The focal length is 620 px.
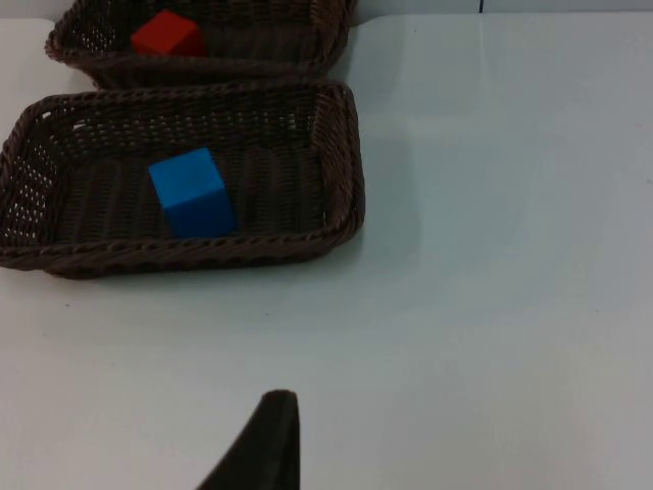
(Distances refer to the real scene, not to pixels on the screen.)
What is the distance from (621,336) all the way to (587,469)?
0.342ft

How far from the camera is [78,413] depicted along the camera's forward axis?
0.432 m

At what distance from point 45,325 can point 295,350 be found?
0.196 meters

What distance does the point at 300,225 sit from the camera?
511 mm

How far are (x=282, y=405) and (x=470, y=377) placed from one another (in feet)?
1.120

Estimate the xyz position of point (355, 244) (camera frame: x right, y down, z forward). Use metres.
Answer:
(0.025, -0.015, 0.509)

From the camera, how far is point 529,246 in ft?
1.623

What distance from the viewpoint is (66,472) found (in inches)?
15.99

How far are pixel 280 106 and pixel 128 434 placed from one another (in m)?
0.303

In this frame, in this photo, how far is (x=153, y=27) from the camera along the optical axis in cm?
61.6

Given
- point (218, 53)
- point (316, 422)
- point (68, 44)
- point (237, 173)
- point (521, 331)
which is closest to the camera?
point (316, 422)

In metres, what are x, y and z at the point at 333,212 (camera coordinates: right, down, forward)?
(0.006, -0.040, 0.492)

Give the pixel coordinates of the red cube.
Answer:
[168,34]

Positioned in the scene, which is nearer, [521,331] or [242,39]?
[521,331]

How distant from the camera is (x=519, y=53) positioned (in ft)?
2.165

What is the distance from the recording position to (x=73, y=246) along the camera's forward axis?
1.456ft

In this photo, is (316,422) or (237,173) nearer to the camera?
(316,422)

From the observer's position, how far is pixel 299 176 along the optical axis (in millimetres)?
549
